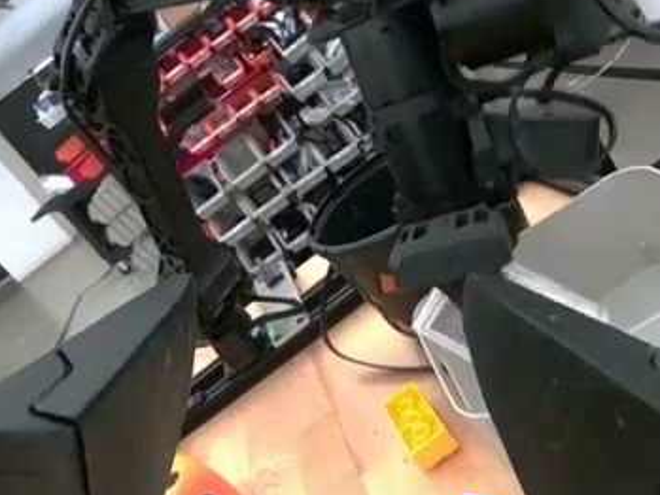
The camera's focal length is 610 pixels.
TCP correction for the yellow block located at (428,443) (inches; count right and down as positive): [+4, +10]
